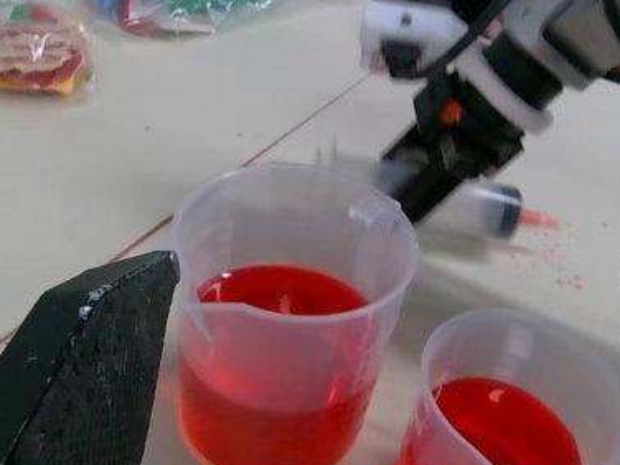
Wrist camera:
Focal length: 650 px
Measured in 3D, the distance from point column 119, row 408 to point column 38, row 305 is 1.5 centimetres.
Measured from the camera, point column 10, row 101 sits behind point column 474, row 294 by 9.9 centimetres.
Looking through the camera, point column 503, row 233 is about 40.6 centimetres away.
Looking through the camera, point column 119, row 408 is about 7.9 centimetres away.
